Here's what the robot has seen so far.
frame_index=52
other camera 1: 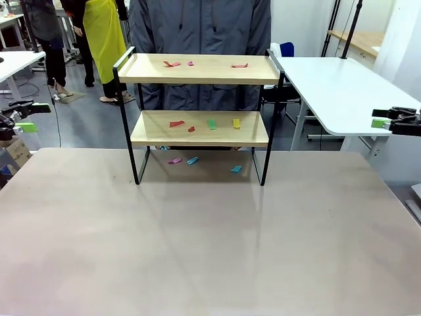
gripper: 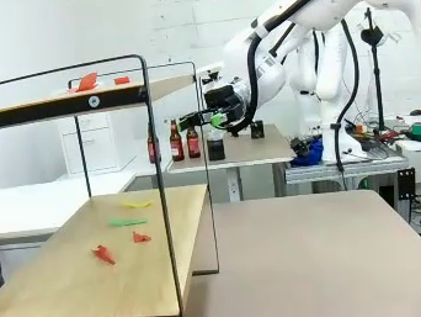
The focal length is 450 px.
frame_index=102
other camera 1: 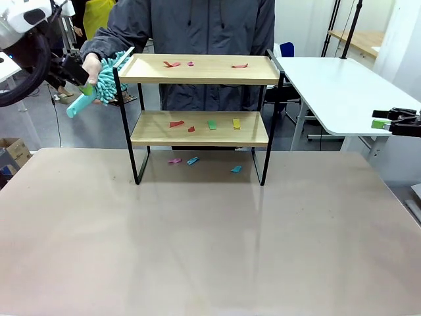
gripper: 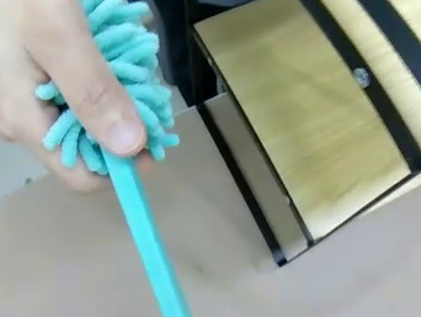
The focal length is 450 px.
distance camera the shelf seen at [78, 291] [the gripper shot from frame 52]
39.3 cm
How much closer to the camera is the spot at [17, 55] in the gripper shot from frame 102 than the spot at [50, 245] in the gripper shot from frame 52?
35.5 cm
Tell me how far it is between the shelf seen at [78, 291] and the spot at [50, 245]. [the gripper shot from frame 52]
15.1 cm
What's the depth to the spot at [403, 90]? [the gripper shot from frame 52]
338.3 cm
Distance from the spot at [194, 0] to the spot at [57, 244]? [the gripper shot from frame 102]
29.6 cm
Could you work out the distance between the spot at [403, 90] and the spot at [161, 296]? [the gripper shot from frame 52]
348.0 cm
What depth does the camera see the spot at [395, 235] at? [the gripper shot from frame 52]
82.0 cm
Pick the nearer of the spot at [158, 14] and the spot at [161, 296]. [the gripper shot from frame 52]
the spot at [161, 296]
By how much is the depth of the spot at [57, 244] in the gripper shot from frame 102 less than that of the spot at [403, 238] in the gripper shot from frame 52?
33.5 cm
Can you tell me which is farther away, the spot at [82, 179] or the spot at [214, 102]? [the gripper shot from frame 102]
the spot at [214, 102]
